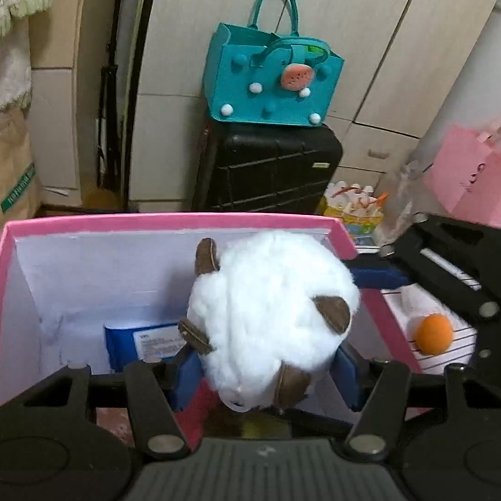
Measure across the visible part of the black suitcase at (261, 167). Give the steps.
True size ≈ 35.4 cm
Edge pixels: (199, 164), (333, 172)
Size in the image = √((333 − 199)² + (172 − 164)²) = 134 px
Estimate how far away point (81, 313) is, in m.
0.215
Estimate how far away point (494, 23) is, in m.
0.768
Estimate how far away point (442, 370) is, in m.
0.311
